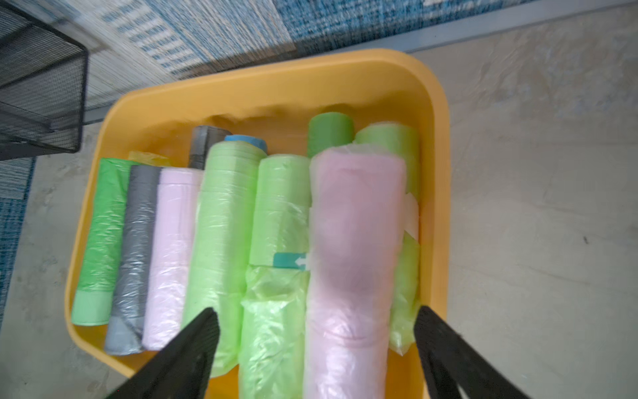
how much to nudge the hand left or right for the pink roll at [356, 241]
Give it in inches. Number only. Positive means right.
0.8

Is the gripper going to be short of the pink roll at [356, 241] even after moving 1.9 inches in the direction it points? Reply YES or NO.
NO.

